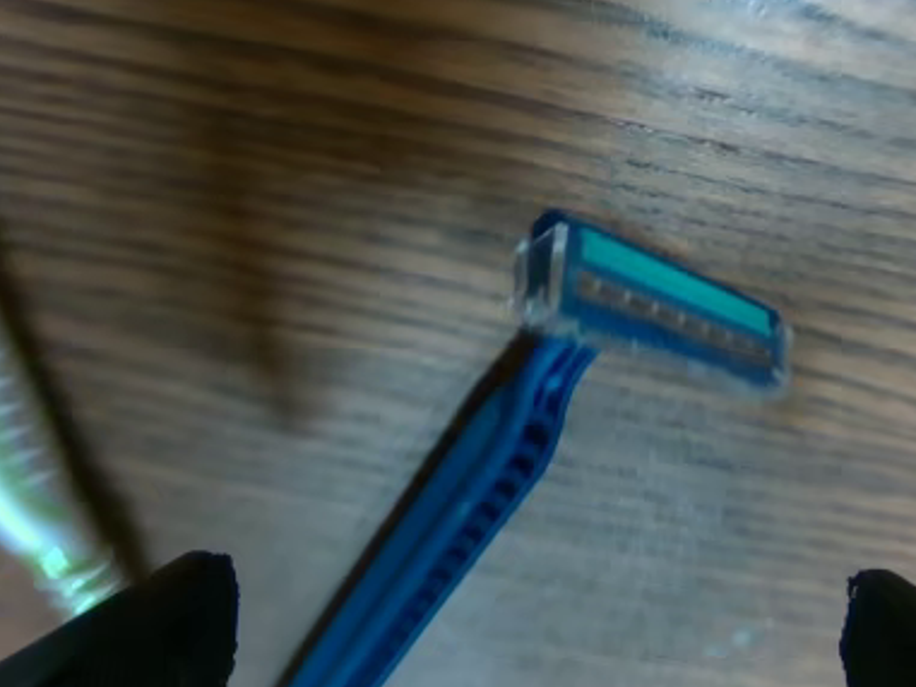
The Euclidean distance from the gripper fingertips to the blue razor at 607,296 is 4.0 cm.
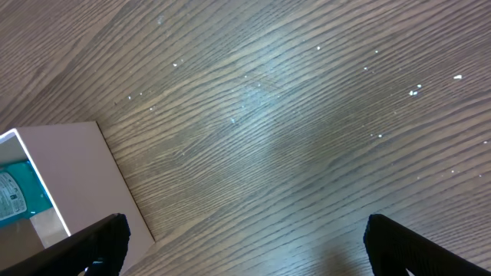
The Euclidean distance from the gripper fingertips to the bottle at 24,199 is 37.3 cm.
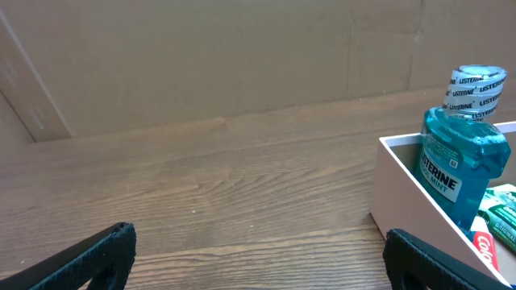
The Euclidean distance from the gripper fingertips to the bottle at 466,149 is 18.3 cm.
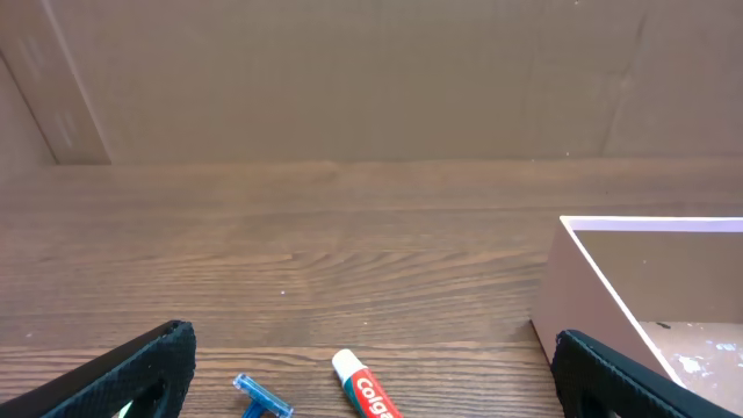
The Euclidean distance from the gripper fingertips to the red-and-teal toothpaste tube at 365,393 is 16.5 cm.
